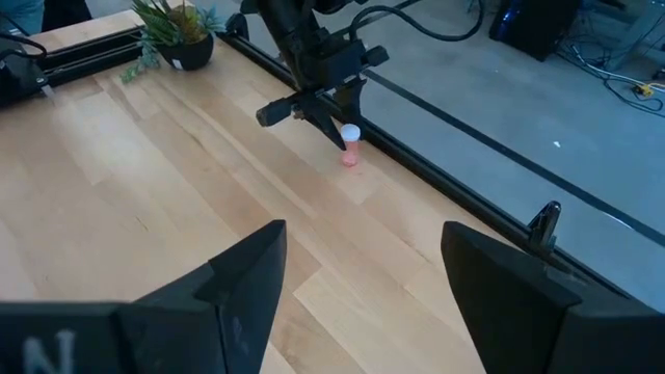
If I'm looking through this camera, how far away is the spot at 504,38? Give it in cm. ~246.9 cm
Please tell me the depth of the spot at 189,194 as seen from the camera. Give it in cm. ~43.7 cm
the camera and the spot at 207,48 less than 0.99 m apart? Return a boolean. true
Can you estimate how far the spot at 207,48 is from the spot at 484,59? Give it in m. ~2.306 m
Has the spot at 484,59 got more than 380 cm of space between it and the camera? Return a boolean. false
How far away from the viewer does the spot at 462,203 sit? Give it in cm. ~45.2 cm
